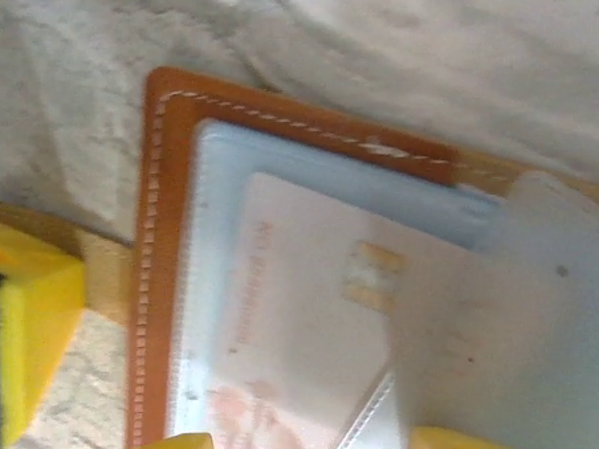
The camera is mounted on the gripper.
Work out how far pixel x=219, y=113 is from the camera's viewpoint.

0.095 m

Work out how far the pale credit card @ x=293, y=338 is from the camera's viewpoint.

0.099 m

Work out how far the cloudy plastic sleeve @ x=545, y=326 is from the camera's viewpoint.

0.078 m

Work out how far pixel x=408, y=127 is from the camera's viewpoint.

0.086 m

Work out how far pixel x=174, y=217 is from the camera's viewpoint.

0.105 m

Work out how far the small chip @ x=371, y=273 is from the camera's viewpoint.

0.089 m

